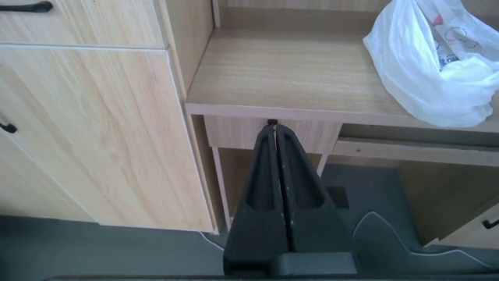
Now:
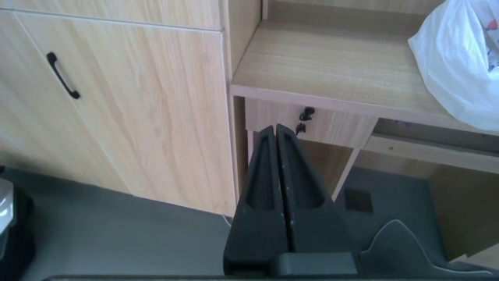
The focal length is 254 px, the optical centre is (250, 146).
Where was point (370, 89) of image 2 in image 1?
[331, 94]
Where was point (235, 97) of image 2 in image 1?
[192, 115]
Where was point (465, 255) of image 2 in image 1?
[437, 239]
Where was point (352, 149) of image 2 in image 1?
[320, 155]
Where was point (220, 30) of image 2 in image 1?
[164, 47]
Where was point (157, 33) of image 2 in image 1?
[94, 55]
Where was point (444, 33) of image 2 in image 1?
[396, 33]
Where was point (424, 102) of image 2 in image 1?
[384, 103]
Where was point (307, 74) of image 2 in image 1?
[266, 84]
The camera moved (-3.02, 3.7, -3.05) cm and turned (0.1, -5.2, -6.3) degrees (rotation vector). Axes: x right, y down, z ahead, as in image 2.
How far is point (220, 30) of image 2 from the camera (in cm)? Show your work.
In image 1: (164, 47)
Lens distortion: small
With the camera's turn undone = (164, 47) rotated by (-0.1, 5.2, 6.3) degrees = (200, 43)
Disparity in x = 200 - 220 = -20 px
Pixels from centre = 200 - 250 = -50 px
Depth = (focal length · move right - pixels from centre · move ahead) / disparity = (254 · (-3.02) - (-50) · (-3.05)) / (-20) = (-767.08 - 152.5) / (-20) = -919.58 / (-20) = 46.0 cm
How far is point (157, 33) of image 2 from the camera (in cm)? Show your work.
In image 1: (94, 55)
Lens distortion: small
With the camera's turn undone = (94, 55) rotated by (-0.1, 5.2, 6.3) degrees = (134, 45)
Disparity in x = 134 - 157 = -23 px
Pixels from centre = 134 - 250 = -116 px
Depth = (focal length · move right - pixels from centre · move ahead) / disparity = (254 · (-3.02) - (-116) · (-3.05)) / (-23) = (-767.08 - 353.8) / (-23) = -1120.88 / (-23) = 48.7 cm
